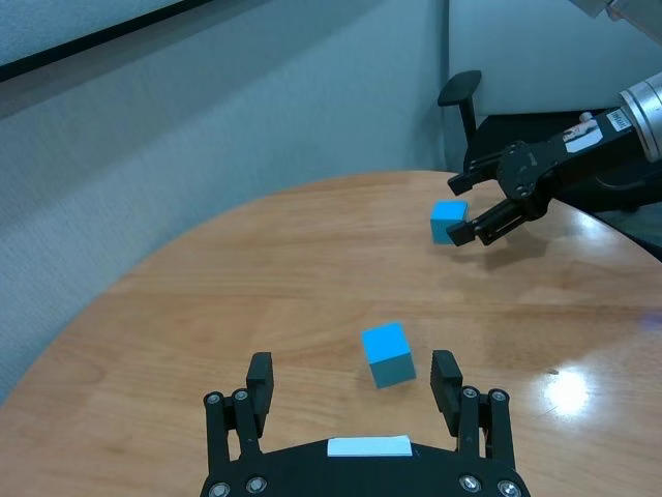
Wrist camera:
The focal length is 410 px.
Range to the spot at 580,95? -> It's about 45.4 inches away.
How far is the spot at 137,422 from where the picture was taken? -> 12.9 inches, roughly.
How far away does the spot at 394,298 sit from the point where this was shot? -> 14.1 inches from the camera.
How long would a straight line from the spot at 137,422 to the spot at 498,105 be? -> Looks like 51.5 inches.
Distance to the spot at 498,105 exceeds distance to the spot at 101,152 by how much? -> It's 31.0 inches deeper.
